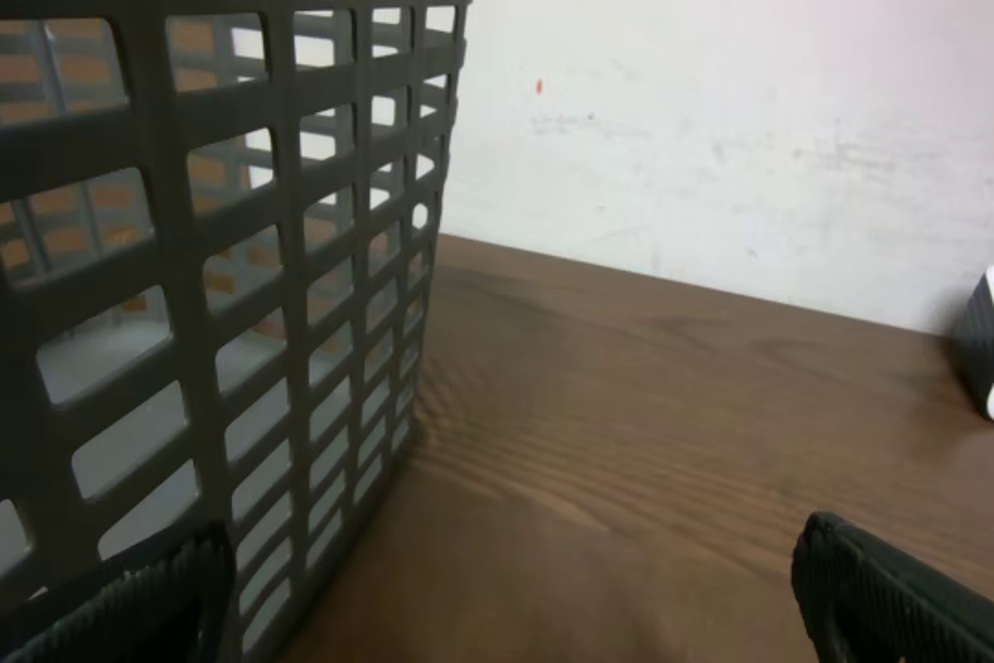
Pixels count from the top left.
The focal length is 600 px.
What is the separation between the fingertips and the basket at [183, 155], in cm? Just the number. 9.1
